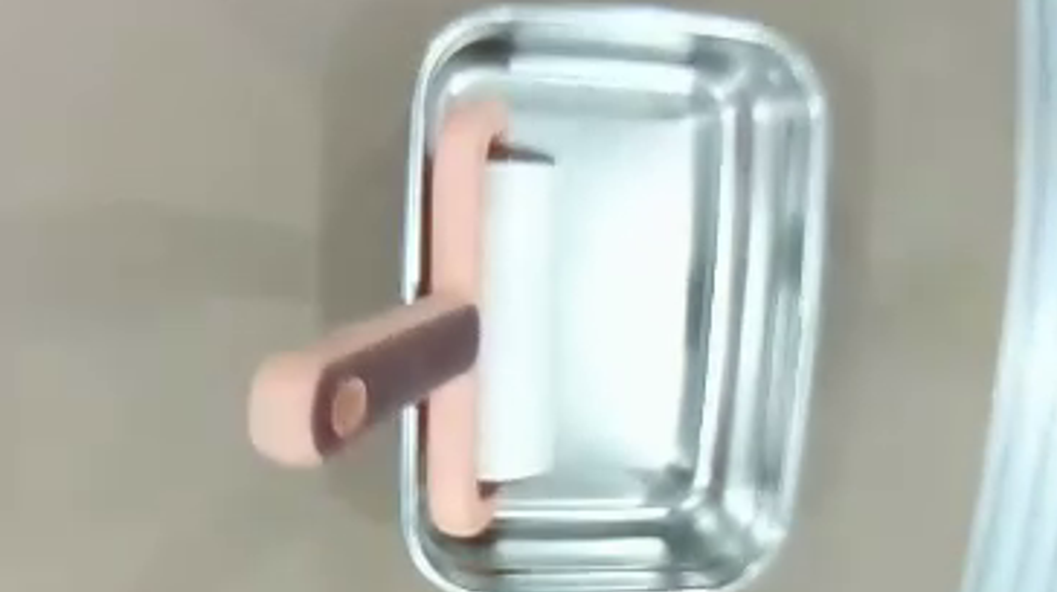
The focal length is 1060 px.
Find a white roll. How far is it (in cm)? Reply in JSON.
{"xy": [518, 187], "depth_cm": 30.9}
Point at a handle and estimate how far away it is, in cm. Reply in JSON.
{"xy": [317, 396], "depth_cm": 20.7}
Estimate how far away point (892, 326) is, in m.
0.381
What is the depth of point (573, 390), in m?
0.376
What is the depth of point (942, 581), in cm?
40.9
